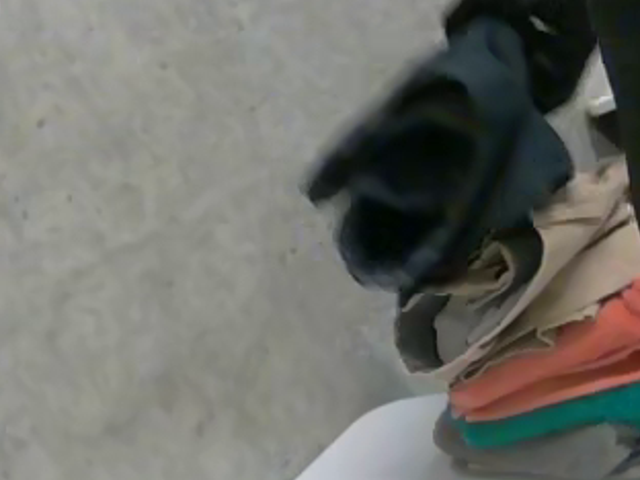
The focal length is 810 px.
> How much farther off is the spot at (343, 13) than the spot at (271, 419) in cm? No need to be exact.
Roughly 29 cm
> How much farther off is the spot at (403, 40) than the spot at (323, 101) in cm? No need to be exact.
Roughly 18 cm
> How much farther off is the spot at (325, 17) than the spot at (191, 327) in cm? No need to be exact.
Roughly 30 cm
> How far away from the viewer does the spot at (97, 64) sit in cm? No need to be exact.
Roughly 82 cm
> How far does the spot at (323, 101) sit from the spot at (191, 327) in cm? No need to be exact.
Roughly 40 cm
> how far is it the spot at (271, 419) to the spot at (403, 40)
Use cm. No need to be exact.
Roughly 66 cm
